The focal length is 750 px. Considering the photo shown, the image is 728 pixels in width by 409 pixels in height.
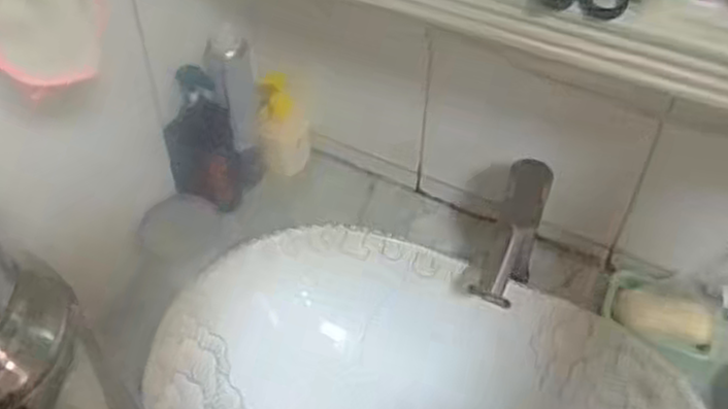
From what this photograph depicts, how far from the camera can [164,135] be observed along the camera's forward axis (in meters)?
0.863

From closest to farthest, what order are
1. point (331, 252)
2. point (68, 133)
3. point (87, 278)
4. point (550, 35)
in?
point (550, 35)
point (68, 133)
point (87, 278)
point (331, 252)

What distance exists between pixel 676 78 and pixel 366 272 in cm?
44.9

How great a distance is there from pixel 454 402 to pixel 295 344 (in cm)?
19.0

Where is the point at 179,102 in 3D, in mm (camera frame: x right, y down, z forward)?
(-217, -120, 860)

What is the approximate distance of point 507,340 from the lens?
880 mm

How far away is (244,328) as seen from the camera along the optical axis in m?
0.878

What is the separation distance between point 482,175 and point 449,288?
15.1cm

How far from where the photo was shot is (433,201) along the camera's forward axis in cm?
101.8

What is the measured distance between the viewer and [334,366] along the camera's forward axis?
2.932ft

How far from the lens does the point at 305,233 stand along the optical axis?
3.000 feet

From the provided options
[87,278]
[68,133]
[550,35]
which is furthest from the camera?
[87,278]

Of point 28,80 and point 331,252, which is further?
point 331,252

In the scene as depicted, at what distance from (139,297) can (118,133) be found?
0.628 ft

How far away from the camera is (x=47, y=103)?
701mm

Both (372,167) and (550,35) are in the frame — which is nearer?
(550,35)

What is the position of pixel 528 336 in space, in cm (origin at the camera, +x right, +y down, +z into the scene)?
(18.2, 14.5, 87.5)

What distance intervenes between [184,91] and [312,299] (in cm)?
29.1

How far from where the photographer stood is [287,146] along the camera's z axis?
40.01 inches

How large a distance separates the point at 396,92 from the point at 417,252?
7.87 inches

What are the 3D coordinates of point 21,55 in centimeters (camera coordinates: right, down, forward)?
(-22.0, -9.5, 45.7)

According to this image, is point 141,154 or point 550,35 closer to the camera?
point 550,35

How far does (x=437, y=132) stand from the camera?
0.942 metres
